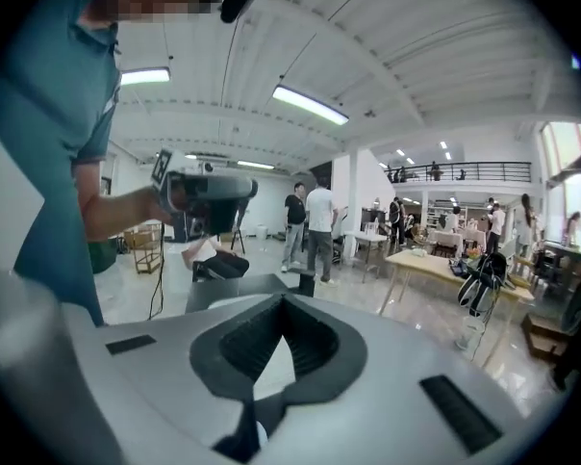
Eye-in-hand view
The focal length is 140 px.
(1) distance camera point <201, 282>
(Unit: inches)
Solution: 26.0 inches
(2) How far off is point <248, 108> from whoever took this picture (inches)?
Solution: 74.8 inches
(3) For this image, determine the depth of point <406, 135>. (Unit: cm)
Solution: 174.4 centimeters
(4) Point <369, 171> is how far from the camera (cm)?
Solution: 331.5 centimeters
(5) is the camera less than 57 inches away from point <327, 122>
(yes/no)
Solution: no
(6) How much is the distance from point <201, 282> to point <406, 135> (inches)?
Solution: 128.1 inches
